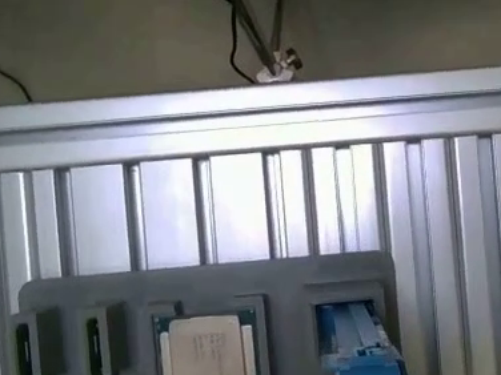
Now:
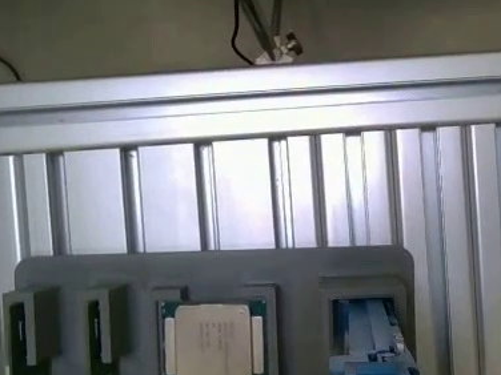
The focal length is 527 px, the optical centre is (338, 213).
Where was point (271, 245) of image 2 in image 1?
[265, 255]
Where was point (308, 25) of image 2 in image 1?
[309, 39]
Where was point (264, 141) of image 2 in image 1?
[258, 155]
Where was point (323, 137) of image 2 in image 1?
[313, 151]
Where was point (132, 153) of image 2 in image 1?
[134, 168]
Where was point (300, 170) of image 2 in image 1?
[293, 183]
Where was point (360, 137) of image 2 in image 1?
[349, 150]
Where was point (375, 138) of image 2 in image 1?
[363, 151]
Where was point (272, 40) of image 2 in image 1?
[272, 56]
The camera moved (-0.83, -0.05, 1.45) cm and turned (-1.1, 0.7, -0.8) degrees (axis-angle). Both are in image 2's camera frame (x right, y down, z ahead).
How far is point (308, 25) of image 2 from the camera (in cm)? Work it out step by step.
Match in image 1: (309, 39)
Lens distortion: small
Corrected for the turn = (309, 39) rotated by (1.1, -0.7, 0.8) degrees = (305, 27)
Shift in x = 305 - 308 = -3 px, too small to triangulate
Depth ≈ 113.6 cm
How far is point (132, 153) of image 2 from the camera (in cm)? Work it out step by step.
Match in image 1: (134, 168)
Lens distortion: small
Corrected for the turn = (134, 168) rotated by (1.1, -0.7, 0.8) degrees = (127, 155)
Shift in x = 127 - 132 = -5 px, too small to triangulate
Depth ≈ 27.9 cm
